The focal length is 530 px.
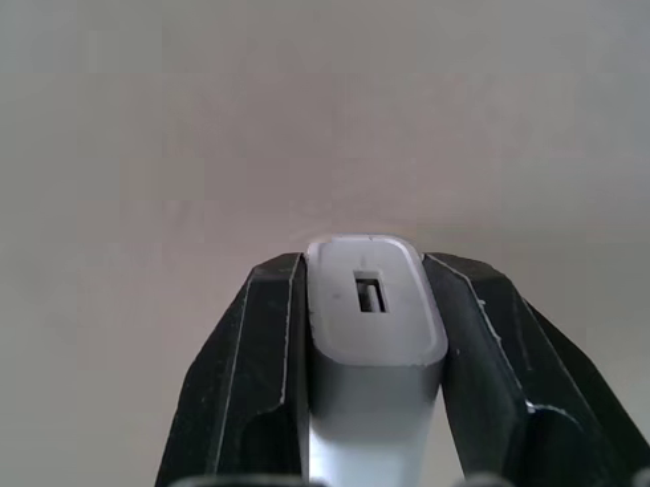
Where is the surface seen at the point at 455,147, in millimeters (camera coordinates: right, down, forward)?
(31, -23, 125)

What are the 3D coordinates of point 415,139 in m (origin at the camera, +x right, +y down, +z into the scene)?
(0.021, -0.024, 0.123)

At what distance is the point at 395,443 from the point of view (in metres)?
0.088

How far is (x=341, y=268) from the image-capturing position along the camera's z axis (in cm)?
9.6

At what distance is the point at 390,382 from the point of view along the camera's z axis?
7.9 cm

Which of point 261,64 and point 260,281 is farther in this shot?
point 261,64

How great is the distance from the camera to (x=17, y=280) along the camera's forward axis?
4.92 inches

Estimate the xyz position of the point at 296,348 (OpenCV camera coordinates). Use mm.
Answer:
(-4, 13, 68)

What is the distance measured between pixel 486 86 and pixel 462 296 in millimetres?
62

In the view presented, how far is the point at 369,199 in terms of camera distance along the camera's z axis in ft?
0.420

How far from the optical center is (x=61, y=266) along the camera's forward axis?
124 mm

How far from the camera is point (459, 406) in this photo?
7.9 centimetres

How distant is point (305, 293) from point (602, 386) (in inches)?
1.77

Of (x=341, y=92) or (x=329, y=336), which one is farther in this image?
(x=341, y=92)

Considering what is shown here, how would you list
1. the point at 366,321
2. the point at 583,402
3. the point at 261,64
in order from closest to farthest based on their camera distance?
1. the point at 583,402
2. the point at 366,321
3. the point at 261,64

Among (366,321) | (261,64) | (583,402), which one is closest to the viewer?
(583,402)

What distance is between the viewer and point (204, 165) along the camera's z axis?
117 mm

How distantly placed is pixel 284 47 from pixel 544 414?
84 mm

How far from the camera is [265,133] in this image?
116mm

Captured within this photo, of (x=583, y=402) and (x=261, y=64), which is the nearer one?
(x=583, y=402)
